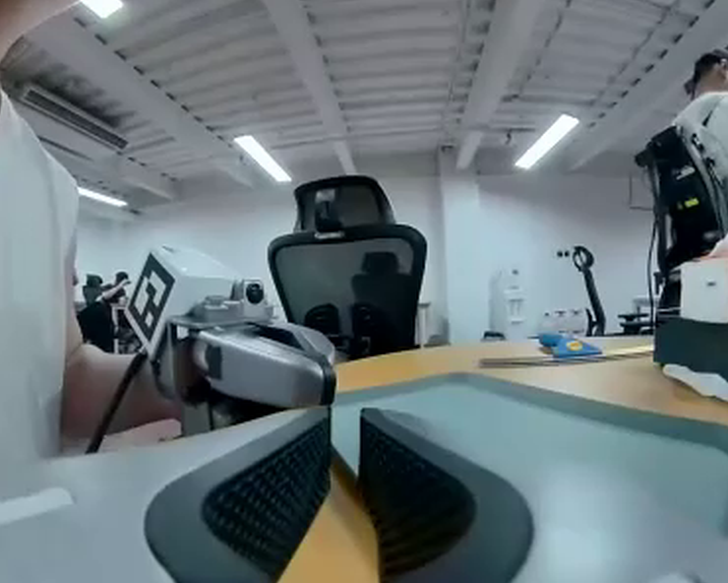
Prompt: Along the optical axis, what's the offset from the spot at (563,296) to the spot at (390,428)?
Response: About -12.7ft

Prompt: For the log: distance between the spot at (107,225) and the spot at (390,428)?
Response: About 20.7ft

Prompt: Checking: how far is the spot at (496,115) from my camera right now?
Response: About 10.1ft

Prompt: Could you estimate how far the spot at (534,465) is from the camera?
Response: About 0.6ft

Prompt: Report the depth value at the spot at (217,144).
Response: About 10.4ft

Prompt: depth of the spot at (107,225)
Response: About 13.9ft

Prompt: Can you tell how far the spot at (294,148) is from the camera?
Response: About 12.0ft

